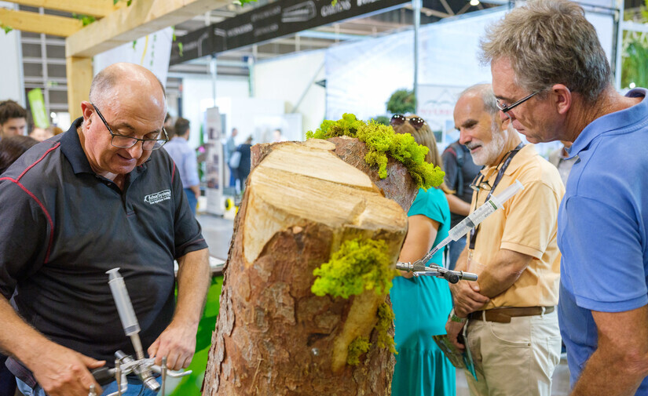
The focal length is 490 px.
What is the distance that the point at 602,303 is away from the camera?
3.50ft

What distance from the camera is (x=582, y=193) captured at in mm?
1088

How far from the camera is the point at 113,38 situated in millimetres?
4379

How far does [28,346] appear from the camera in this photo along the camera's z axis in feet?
4.40

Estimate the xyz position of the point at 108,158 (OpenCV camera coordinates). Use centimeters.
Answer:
(-71, -13, 162)

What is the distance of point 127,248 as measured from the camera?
1682 mm

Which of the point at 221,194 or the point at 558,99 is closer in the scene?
the point at 558,99

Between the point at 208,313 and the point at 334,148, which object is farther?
the point at 208,313

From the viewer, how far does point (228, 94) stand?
16.5 m

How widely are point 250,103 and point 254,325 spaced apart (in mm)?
11395

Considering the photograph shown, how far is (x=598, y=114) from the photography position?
1221 millimetres

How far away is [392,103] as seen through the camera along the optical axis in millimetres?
5258

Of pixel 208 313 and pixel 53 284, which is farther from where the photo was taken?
pixel 208 313

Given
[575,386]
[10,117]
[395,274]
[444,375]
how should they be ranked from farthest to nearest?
1. [10,117]
2. [444,375]
3. [575,386]
4. [395,274]

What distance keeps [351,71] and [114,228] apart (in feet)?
20.7

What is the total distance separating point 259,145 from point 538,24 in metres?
0.74

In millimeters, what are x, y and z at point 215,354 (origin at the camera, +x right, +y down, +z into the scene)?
(-261, 377, 1190)

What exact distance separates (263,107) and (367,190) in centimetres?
1152

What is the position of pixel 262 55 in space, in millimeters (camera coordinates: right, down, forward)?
(-2415, -5635, 19469)

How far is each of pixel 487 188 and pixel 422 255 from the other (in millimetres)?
399

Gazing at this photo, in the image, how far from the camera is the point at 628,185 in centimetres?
105

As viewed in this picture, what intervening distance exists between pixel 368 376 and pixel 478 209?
0.66m

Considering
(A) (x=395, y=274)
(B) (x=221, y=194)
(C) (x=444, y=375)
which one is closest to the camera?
(A) (x=395, y=274)
